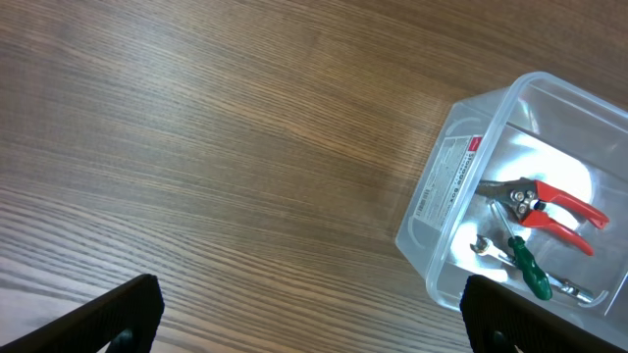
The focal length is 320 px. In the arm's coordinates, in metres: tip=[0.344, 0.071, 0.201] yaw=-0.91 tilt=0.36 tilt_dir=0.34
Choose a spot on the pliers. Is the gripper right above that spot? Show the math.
Pliers: pixel (524, 194)
Spot straight below the gripper: (287, 185)
Gap right in the image ≈ 0.247 m
Gap up in the image ≈ -0.010 m
Image right, in the arm's axes = (cos(yaw), sin(yaw)) = (cos(-0.91), sin(-0.91)) = (0.614, -0.790)
Image up, in the arm's axes = (-sin(yaw), cos(yaw)) = (0.790, 0.614)
Move = gap right · image right + gap up · image up = 0.247 · (0.614, -0.790) + (-0.010) · (0.790, 0.614) = (0.144, -0.201) m
New position = tip + move = (0.344, 0.071) + (0.144, -0.201) = (0.488, -0.130) m
Length of the move = √(0.144² + (-0.201)²) = 0.247 m
Lined up (within 0.02 m)? 0.247 ≥ 0.02, so no
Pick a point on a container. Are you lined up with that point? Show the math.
Container: pixel (535, 130)
Spot straight below the gripper: (287, 185)
Gap right in the image ≈ 0.262 m
Gap up in the image ≈ 0.057 m
Image right, in the arm's axes = (cos(yaw), sin(yaw)) = (cos(-0.91), sin(-0.91)) = (0.614, -0.790)
Image up, in the arm's axes = (-sin(yaw), cos(yaw)) = (0.790, 0.614)
Move = gap right · image right + gap up · image up = 0.262 · (0.614, -0.790) + 0.057 · (0.790, 0.614) = (0.206, -0.172) m
New position = tip + move = (0.344, 0.071) + (0.206, -0.172) = (0.550, -0.101) m
Length of the move = √(0.206² + (-0.172)²) = 0.268 m
Lined up (within 0.02 m)? 0.268 ≥ 0.02, so no
